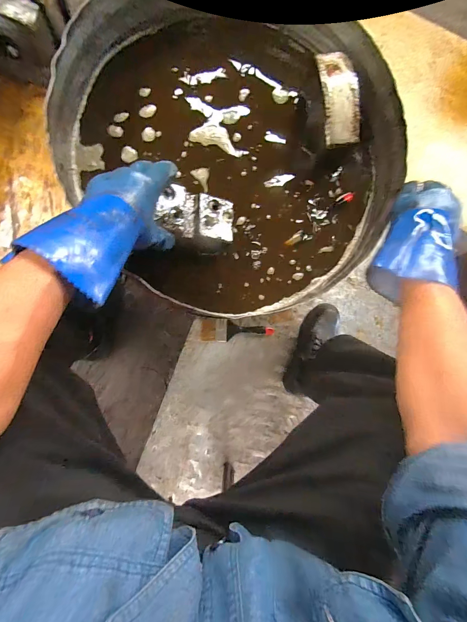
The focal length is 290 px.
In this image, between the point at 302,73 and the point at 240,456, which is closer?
the point at 302,73

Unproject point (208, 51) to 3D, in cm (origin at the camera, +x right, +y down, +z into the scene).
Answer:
(-4.8, -49.5, 55.8)

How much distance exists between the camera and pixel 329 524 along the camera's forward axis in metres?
0.35

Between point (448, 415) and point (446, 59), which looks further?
point (446, 59)

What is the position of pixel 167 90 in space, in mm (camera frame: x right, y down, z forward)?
(-121, -404, 536)

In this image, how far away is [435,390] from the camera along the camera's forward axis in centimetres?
29.3

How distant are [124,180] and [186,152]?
0.23 metres

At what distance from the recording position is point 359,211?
0.59m

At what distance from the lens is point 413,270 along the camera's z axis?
0.35 metres

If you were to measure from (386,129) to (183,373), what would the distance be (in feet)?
2.31

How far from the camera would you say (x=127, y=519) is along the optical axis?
23.1 centimetres

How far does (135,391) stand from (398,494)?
0.67 metres

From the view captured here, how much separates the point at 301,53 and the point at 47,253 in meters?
0.63

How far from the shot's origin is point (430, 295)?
32.5cm

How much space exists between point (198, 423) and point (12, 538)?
62.2 centimetres

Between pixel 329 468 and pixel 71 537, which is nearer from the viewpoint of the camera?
pixel 71 537

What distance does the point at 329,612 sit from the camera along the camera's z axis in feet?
0.69

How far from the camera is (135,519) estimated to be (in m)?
0.23

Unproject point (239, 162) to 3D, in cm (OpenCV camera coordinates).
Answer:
(1.2, -28.2, 55.4)

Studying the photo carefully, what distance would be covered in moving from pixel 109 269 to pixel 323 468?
37.4 centimetres

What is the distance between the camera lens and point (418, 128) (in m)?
1.06

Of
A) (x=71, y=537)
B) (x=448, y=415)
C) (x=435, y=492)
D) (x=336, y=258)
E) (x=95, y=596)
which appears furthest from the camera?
(x=336, y=258)

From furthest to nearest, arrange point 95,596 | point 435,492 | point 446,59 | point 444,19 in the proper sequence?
point 444,19 → point 446,59 → point 435,492 → point 95,596
